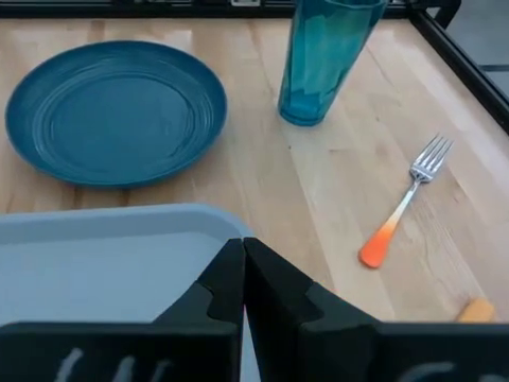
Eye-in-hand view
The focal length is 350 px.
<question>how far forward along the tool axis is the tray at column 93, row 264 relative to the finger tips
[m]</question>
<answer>About 0.168 meters.</answer>
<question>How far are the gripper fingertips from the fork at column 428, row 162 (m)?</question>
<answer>That's about 0.384 meters.</answer>
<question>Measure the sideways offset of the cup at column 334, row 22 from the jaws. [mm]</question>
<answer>My estimate is 108 millimeters to the right.</answer>
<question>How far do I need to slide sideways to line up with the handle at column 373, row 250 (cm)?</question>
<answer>It's 14.7 centimeters to the right.</answer>
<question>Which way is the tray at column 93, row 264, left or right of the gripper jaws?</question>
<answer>Pretty sure it's left.</answer>
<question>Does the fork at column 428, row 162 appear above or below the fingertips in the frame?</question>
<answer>The fork at column 428, row 162 appears above the fingertips in the frame.</answer>
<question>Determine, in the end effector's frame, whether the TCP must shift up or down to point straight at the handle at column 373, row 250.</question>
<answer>Shift down.</answer>
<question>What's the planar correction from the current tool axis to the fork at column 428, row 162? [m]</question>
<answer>Go 0.246 meters to the right and 0.051 meters down.</answer>
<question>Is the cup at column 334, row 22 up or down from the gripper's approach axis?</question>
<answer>In the gripper's own frame, the vertical direction toward the cup at column 334, row 22 is up.</answer>
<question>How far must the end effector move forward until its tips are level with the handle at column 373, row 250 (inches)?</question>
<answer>That'd be 7.5 inches.</answer>
